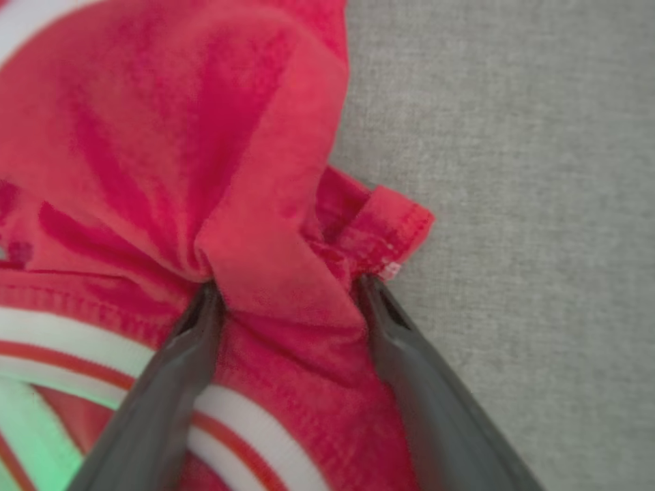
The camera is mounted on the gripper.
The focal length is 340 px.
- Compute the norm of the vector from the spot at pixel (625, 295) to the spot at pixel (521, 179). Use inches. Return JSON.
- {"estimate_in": 2}
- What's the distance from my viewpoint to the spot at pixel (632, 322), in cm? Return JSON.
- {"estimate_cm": 13}
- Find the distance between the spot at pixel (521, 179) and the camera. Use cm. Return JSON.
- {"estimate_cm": 13}
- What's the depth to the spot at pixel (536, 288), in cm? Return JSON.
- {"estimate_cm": 13}
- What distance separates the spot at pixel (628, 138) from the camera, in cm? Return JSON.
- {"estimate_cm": 14}
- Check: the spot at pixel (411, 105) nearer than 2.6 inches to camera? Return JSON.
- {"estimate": false}
